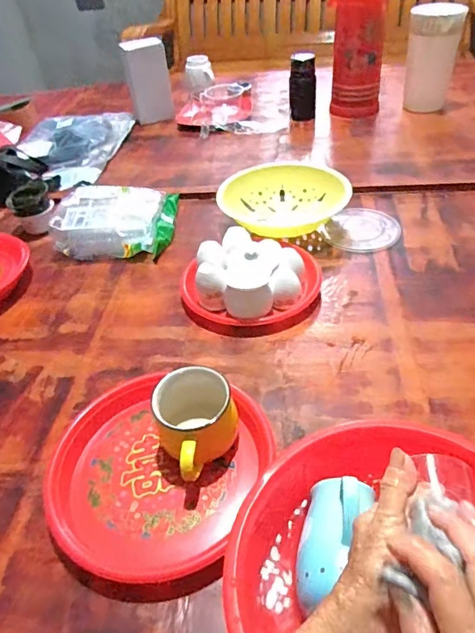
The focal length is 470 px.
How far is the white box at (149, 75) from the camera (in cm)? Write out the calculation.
Endpoints: (139, 38), (156, 122)
Physical span ~ 24.6 cm
Span in the image = sqrt((156 - 139)**2 + (122 - 38)**2) = 86 px
Depth = focal length * physical span / span in the image = 470 * 24.6 / 86 = 134.4 cm
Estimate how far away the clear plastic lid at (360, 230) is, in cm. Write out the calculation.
Endpoints: (319, 230), (401, 230)
Physical span ~ 15.4 cm
Span in the image = 401 - 319 = 82 px
Depth = focal length * physical span / span in the image = 470 * 15.4 / 82 = 88.3 cm
